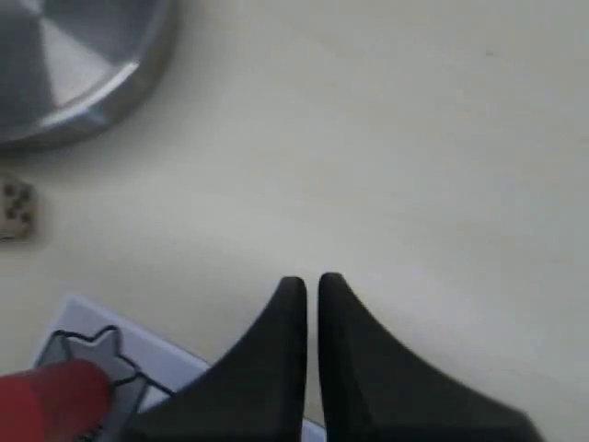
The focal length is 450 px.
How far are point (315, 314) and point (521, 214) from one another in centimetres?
11.4

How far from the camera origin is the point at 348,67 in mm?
248

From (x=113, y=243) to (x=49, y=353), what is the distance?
60mm

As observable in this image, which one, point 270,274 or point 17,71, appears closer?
point 270,274

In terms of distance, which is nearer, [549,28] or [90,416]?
[90,416]

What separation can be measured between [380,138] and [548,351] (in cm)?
12.9

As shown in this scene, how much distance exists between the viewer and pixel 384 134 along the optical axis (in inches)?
9.40

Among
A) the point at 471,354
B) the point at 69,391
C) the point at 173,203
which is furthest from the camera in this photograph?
the point at 173,203

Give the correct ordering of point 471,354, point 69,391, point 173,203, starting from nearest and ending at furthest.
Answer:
point 69,391, point 471,354, point 173,203

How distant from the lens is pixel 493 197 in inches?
9.04

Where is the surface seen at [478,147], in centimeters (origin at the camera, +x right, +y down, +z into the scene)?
(9.5, -2.8, 23.5)

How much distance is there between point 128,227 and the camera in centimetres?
23.4

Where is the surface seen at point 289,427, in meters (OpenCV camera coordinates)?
(0.000, 0.027, 0.055)

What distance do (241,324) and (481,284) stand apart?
0.387ft

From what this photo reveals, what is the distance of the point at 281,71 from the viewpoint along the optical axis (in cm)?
24.9

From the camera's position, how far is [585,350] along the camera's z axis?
0.213 meters

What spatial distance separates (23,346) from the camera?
22.3 centimetres

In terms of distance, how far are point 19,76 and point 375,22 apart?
19.8cm

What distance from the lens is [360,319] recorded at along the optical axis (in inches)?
3.55

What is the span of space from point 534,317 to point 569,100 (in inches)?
4.48

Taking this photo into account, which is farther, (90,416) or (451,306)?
(451,306)

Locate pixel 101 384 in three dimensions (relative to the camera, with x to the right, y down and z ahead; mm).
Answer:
(-89, 84, 212)

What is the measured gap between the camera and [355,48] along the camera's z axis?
0.250 m
